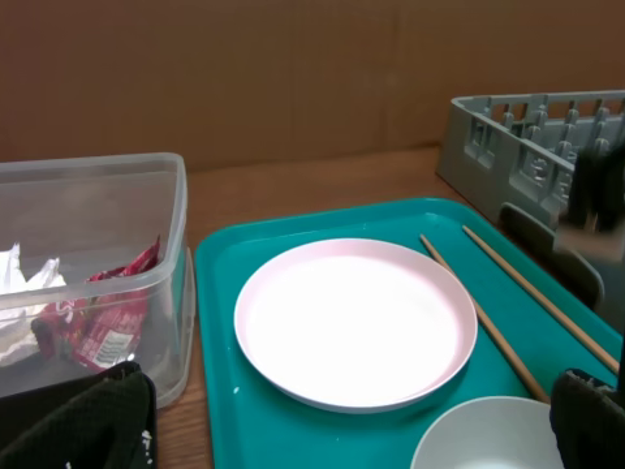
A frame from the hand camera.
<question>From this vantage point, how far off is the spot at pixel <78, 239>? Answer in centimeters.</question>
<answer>39.6 cm</answer>
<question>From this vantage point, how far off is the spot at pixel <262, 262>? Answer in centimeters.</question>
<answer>41.7 cm</answer>
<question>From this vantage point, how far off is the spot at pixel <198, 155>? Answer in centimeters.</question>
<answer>59.9 cm</answer>
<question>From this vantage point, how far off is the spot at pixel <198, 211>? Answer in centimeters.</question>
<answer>50.8 cm</answer>
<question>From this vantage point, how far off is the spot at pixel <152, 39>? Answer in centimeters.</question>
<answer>51.4 cm</answer>
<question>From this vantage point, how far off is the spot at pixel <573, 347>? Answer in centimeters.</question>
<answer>31.3 cm</answer>
